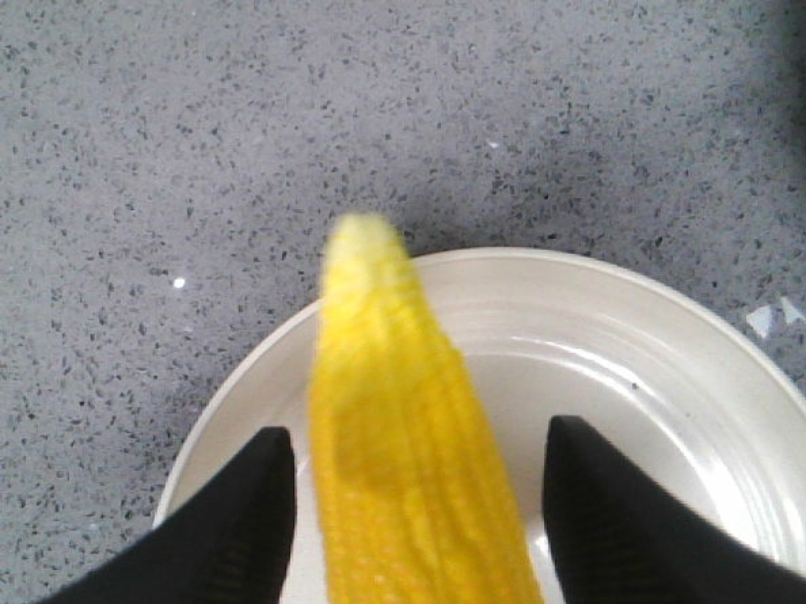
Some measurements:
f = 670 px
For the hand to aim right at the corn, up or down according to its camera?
It has to go down to point at the corn.

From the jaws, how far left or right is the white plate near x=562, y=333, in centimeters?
4.5 centimetres right, approximately.

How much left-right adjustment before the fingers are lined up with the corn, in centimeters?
0.2 centimetres right, roughly.

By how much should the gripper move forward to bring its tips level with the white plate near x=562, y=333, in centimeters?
That'd be 8.5 centimetres.

